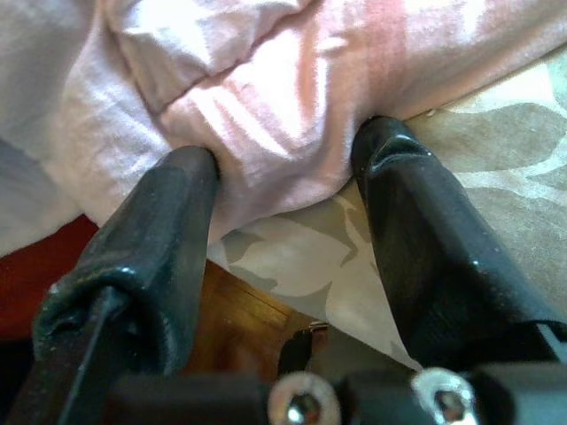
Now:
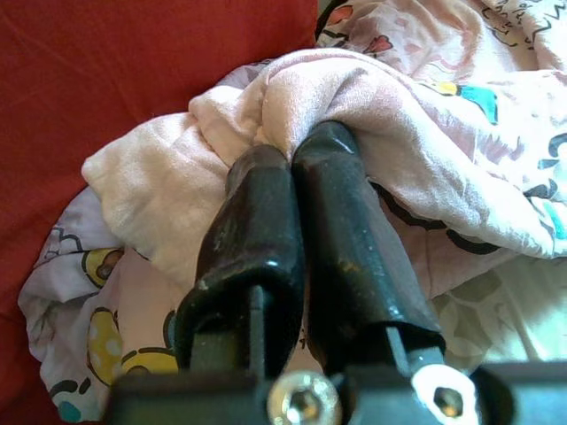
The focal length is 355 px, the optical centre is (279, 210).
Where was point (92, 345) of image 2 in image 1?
out of view
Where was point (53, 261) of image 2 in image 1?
out of view
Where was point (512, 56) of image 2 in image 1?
out of view
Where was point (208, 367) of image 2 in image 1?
on the gripper
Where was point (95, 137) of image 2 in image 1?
out of view
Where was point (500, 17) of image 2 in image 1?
out of view
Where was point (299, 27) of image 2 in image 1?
out of view
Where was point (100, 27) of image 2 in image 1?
out of view
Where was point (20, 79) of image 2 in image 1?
out of view
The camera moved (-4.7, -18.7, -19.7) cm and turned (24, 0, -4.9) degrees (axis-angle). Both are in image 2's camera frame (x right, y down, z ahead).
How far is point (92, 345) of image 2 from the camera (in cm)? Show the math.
Match in image 1: out of view, so can't triangulate
Depth ≈ 32.1 cm
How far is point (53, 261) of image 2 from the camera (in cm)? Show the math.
Match in image 1: out of view, so can't triangulate
Depth ≈ 34.9 cm
